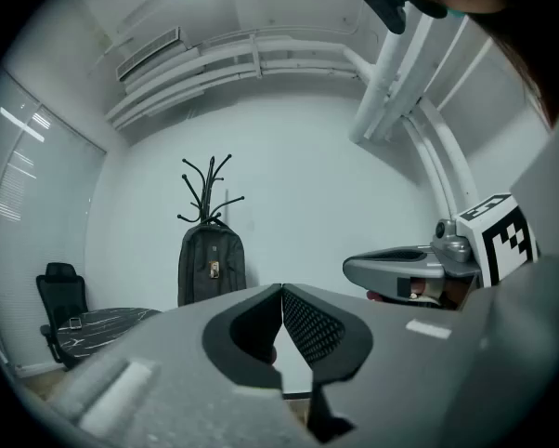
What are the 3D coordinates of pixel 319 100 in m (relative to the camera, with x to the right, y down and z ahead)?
(0.421, -1.285, 1.127)

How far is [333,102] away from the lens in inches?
43.79

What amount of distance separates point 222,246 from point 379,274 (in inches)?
25.09

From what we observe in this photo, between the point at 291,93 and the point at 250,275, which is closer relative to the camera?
the point at 250,275

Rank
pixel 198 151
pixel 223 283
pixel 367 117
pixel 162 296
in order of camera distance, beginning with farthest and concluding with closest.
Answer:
1. pixel 198 151
2. pixel 162 296
3. pixel 367 117
4. pixel 223 283

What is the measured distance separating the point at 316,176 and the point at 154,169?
160.1 cm

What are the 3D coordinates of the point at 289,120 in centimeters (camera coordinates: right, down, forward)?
(8.7, -94.5, 108.7)

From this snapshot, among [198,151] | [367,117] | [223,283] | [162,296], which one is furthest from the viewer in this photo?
[198,151]

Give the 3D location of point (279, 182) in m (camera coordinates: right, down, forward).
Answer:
(-0.004, -0.294, 0.963)

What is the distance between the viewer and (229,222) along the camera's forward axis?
0.930 m

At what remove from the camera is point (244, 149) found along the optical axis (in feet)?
3.454

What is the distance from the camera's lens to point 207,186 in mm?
711

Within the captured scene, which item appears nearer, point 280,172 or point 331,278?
point 331,278

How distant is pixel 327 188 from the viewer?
92.8 centimetres

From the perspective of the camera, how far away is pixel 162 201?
3.357 feet

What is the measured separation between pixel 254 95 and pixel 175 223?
1572 mm

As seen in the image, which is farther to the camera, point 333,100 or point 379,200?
point 333,100

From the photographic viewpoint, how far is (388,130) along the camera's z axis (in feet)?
2.764

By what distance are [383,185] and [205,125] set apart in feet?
5.813

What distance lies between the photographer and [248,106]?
117.5 centimetres

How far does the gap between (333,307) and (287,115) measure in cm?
148.5

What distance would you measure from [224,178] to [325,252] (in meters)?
0.901

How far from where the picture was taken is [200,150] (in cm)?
109.8
